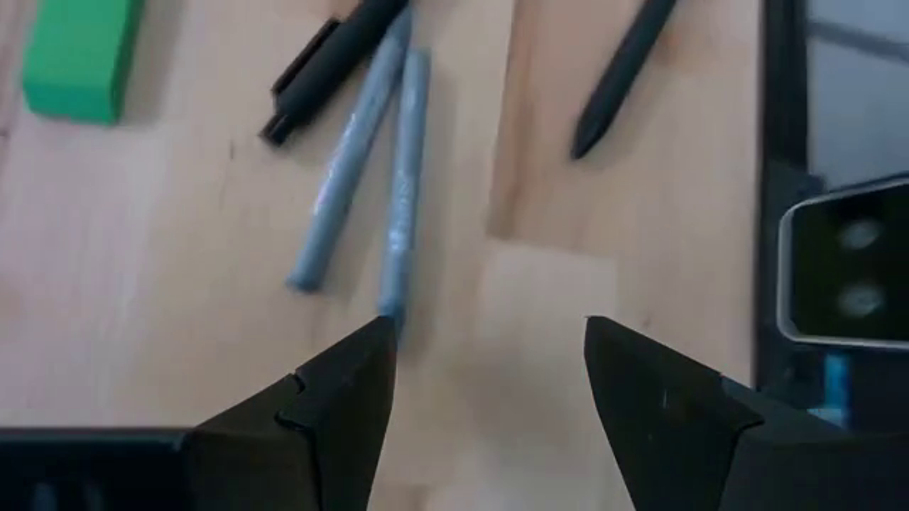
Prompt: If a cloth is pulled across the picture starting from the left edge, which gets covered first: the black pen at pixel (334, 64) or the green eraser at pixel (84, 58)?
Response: the green eraser

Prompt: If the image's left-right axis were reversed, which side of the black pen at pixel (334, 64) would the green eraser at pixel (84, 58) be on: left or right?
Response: right

